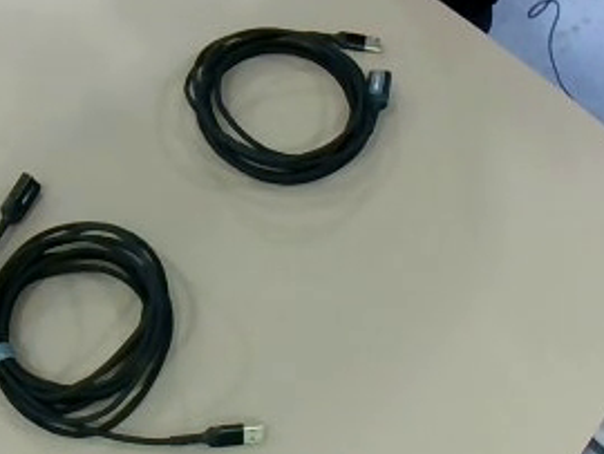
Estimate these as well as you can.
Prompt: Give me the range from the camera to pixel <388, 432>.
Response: I'd estimate 50.6cm.

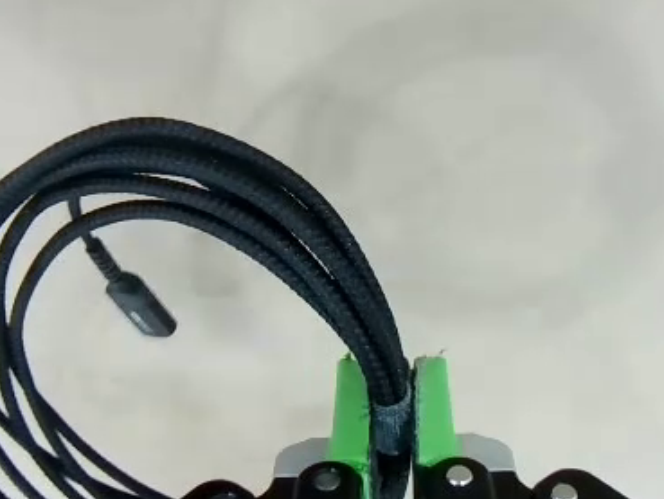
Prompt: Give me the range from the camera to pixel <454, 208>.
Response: I'd estimate 24.9cm.

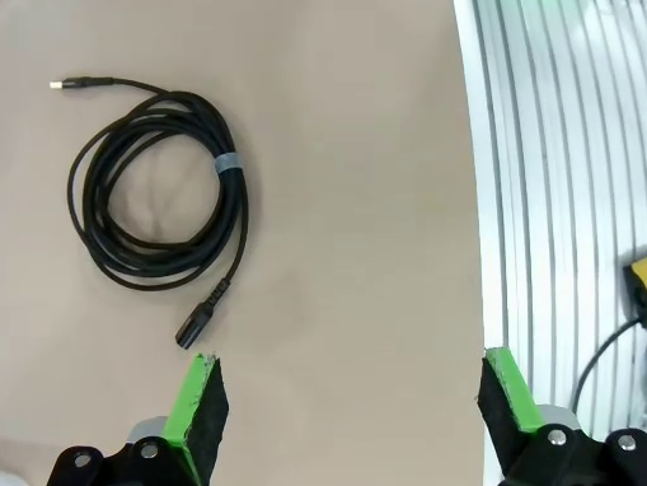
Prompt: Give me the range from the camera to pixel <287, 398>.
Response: I'd estimate 31.7cm.

